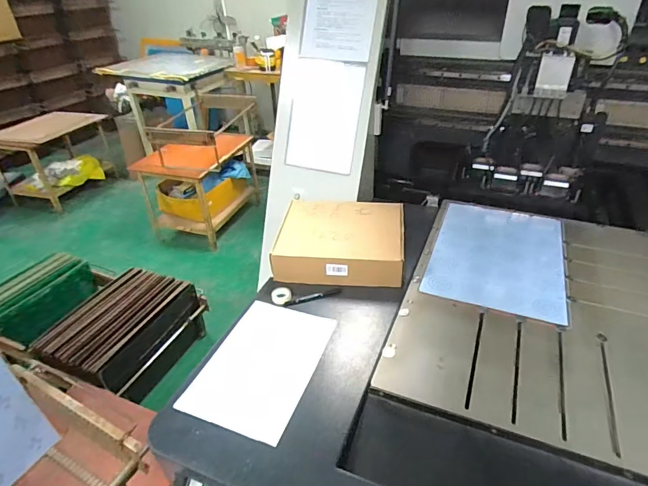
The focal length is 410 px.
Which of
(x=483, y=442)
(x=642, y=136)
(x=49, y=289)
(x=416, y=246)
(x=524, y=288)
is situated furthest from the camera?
(x=49, y=289)

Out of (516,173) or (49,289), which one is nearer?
(516,173)

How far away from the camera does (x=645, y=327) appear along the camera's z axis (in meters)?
0.810

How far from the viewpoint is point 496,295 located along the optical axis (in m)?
0.929

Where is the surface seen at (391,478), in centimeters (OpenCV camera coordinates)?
(11.1, 38.5, 66.0)

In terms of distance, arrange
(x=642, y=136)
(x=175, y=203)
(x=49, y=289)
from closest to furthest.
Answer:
(x=642, y=136) < (x=49, y=289) < (x=175, y=203)

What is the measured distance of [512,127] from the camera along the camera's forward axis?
1251 mm

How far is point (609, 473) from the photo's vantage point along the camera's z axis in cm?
61.4

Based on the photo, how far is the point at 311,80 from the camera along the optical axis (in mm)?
1299

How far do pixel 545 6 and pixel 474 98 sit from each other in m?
0.310

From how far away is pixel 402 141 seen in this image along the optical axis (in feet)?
5.404

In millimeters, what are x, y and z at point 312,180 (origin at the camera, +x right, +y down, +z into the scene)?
(-33, -197, 1273)

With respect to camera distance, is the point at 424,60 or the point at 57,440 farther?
the point at 424,60

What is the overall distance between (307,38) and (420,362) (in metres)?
0.953

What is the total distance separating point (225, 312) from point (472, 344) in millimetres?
1452

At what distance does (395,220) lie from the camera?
1.068 metres

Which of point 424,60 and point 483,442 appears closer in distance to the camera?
point 483,442

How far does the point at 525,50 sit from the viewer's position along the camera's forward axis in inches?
44.16

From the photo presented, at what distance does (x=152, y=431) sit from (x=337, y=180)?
2.655 feet

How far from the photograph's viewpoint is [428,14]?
1.990 meters

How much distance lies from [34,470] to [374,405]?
82.8cm

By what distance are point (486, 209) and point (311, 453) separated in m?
0.973

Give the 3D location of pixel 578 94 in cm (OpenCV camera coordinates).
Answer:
(72.4, -42.1, 112.2)
